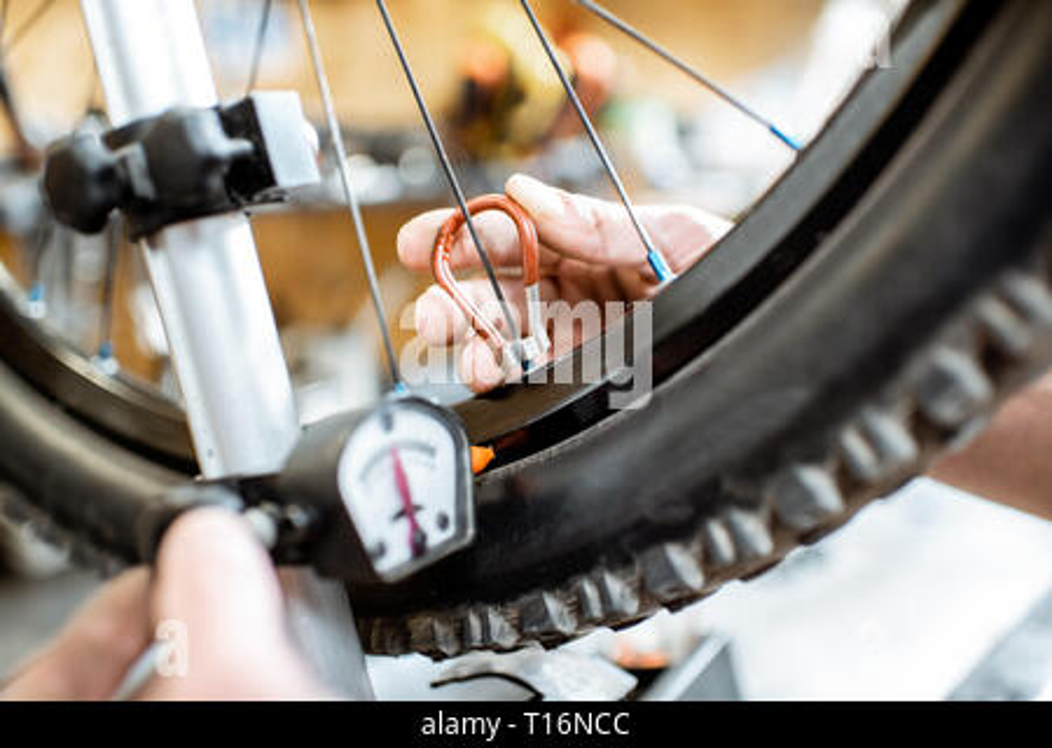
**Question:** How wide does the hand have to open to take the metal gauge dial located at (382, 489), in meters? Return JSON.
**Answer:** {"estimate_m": 0.052}

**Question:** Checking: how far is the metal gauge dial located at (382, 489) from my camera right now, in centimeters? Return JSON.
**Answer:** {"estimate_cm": 43.1}

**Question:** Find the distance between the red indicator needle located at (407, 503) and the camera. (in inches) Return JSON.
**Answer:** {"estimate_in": 17.1}

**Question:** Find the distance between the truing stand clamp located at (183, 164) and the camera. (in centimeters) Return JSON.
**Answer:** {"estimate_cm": 44.3}

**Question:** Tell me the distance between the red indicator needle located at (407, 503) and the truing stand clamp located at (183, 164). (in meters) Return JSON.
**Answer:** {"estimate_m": 0.127}

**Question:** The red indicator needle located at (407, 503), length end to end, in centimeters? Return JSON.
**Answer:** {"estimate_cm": 3.4}

